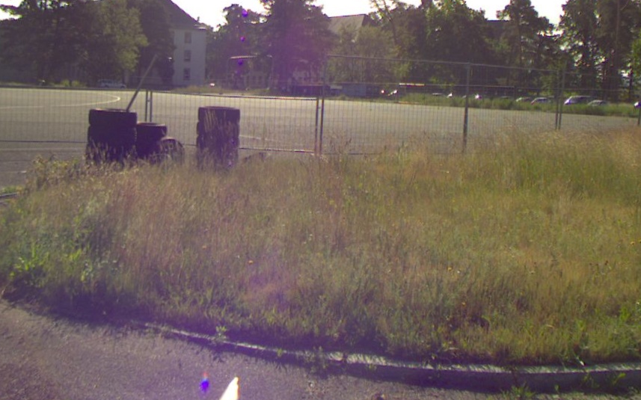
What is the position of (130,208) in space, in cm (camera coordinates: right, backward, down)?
(-152, -584, 7)

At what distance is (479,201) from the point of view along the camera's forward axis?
840 centimetres

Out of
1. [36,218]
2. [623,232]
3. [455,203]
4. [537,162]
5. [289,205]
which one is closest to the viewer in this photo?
[36,218]

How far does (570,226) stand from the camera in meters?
7.23

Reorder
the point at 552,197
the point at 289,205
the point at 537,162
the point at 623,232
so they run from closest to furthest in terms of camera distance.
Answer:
the point at 623,232 < the point at 289,205 < the point at 552,197 < the point at 537,162

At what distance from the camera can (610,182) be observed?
10.1 m

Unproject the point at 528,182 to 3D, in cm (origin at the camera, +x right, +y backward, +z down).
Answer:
(256, -970, -24)

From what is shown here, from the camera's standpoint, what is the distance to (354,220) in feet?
22.5

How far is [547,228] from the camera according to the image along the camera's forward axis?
23.4ft

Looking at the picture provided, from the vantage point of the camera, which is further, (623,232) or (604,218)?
(604,218)

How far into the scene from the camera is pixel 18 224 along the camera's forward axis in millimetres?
6390

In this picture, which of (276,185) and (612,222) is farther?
(276,185)

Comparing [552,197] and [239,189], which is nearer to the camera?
[239,189]

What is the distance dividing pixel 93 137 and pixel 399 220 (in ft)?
14.3

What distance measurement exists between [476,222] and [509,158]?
165 inches

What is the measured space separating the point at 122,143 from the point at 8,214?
3614 millimetres

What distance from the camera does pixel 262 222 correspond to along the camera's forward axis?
6967 millimetres

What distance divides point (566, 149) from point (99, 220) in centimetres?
756

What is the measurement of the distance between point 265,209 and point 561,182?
12.4ft

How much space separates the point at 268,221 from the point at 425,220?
56.4 inches

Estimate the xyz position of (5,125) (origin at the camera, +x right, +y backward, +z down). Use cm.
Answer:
(-827, -1859, -186)

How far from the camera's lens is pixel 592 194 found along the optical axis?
385 inches

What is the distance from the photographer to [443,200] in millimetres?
7881
